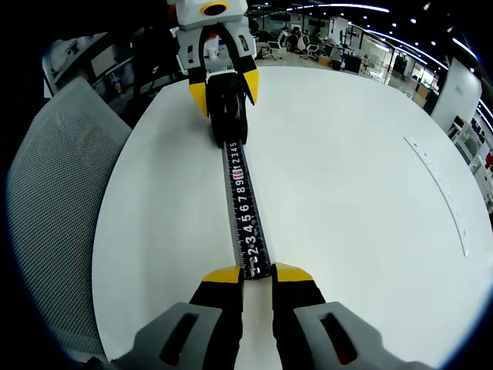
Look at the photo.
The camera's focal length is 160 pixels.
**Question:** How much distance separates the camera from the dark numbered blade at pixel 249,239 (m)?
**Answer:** 0.128 meters

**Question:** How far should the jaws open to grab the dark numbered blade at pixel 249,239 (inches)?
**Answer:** 0.9 inches

